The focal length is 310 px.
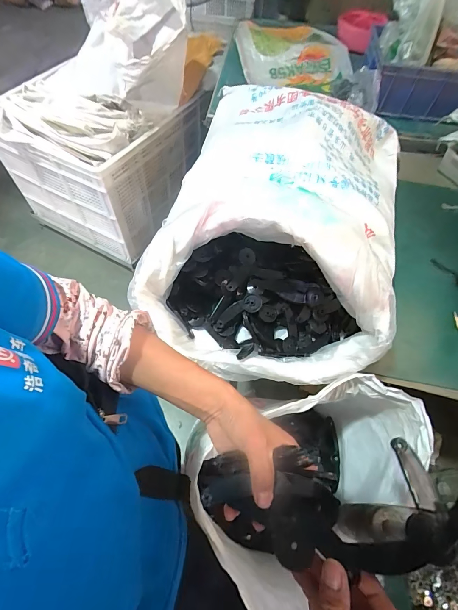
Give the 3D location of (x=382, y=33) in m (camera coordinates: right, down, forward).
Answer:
(0.275, -0.488, 0.555)

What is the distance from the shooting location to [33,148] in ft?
3.345

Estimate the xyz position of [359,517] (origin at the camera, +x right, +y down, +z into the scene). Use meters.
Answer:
(0.134, 0.218, 0.317)

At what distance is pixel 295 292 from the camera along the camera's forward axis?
568mm

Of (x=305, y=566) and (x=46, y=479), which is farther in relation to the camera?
(x=305, y=566)

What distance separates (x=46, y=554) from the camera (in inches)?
6.88

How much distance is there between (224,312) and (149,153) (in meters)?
0.841

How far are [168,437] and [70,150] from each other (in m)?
0.996

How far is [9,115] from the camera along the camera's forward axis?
93.9 centimetres

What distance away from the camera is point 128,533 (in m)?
0.278

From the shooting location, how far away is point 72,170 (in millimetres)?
1049

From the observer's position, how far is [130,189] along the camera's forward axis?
1173mm

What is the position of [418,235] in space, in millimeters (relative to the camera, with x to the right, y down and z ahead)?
(390, -144, 637)

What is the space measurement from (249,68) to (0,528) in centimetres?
99.3

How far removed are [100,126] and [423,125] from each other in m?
0.923

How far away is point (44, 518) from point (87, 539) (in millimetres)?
50

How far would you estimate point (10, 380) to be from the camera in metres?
0.202

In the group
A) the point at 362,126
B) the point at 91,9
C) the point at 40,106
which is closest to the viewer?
the point at 362,126

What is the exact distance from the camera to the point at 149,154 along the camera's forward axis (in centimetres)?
113.5

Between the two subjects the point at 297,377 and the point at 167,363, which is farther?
the point at 297,377

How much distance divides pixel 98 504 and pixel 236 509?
137 millimetres

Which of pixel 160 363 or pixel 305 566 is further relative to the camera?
pixel 160 363

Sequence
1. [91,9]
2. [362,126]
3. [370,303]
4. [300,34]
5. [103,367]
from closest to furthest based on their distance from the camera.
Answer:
1. [103,367]
2. [370,303]
3. [362,126]
4. [300,34]
5. [91,9]
